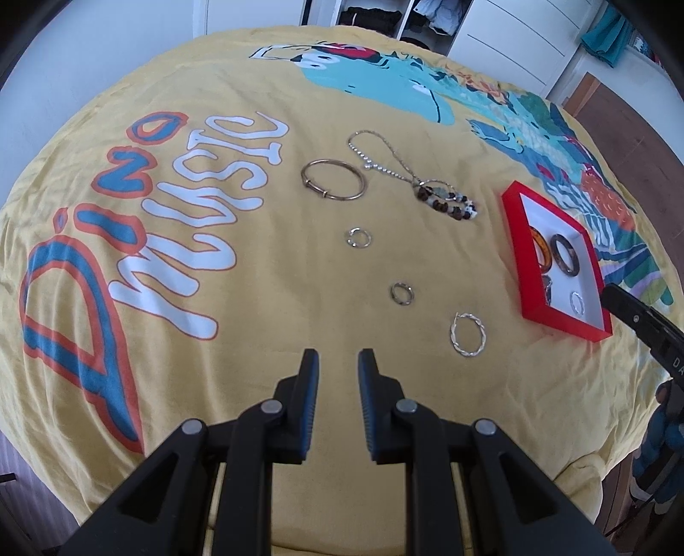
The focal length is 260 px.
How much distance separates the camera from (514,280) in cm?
25.3

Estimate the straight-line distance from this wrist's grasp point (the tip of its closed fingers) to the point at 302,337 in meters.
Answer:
0.052

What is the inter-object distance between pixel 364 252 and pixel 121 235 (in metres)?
0.221

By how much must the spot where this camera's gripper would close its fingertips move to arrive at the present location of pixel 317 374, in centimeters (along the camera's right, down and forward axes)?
(-0.8, 0.0, -2.7)

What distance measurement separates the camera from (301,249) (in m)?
0.210

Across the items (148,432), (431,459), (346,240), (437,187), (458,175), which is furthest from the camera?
(458,175)

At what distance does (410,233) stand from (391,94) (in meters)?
0.344

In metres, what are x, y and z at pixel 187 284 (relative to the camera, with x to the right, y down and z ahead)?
(-0.111, -0.003, 0.170)

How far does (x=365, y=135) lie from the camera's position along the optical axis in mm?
304

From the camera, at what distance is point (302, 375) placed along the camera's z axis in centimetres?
9.7

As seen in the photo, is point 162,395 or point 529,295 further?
point 529,295

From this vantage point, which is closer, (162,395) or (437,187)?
(162,395)

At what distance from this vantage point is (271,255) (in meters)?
0.198

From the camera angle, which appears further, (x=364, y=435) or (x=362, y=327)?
(x=362, y=327)

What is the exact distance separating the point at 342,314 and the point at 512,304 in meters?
0.191

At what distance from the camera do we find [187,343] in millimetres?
153

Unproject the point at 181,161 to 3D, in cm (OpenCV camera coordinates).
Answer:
(-16.9, -13.7, 22.1)

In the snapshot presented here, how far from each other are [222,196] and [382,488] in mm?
269

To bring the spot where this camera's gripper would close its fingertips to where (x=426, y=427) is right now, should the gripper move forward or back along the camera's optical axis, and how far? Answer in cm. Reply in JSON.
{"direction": "back", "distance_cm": 6.4}

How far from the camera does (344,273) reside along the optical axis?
0.210 m

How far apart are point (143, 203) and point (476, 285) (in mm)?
334

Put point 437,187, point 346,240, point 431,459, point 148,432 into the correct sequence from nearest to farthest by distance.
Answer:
point 431,459 < point 148,432 < point 346,240 < point 437,187

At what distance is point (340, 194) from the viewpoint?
9.96 inches

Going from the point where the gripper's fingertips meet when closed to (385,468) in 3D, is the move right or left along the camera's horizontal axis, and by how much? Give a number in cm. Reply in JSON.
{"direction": "right", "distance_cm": 3.3}

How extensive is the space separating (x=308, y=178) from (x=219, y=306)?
0.161 m

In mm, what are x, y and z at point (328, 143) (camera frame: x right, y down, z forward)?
(-12, -177, 286)

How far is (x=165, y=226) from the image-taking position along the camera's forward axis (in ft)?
0.600
